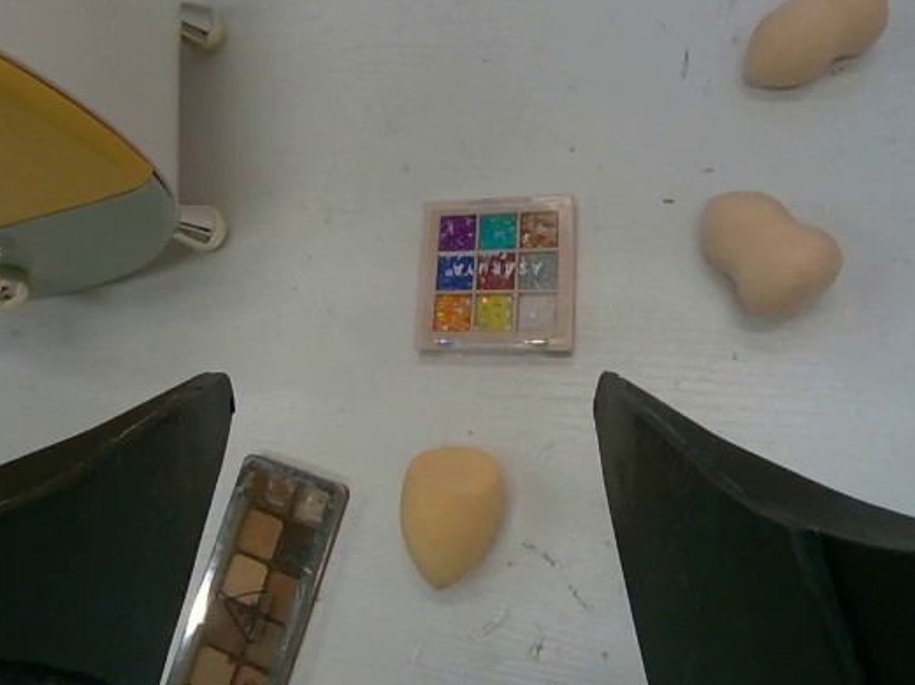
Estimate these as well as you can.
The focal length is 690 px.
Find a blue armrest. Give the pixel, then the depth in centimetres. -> I can't spot any blue armrest.
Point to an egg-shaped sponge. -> column 452, row 511
